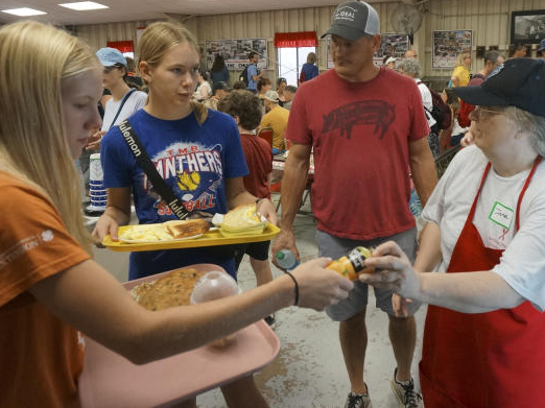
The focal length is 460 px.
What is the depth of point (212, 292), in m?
1.160
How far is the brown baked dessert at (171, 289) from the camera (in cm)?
129.4
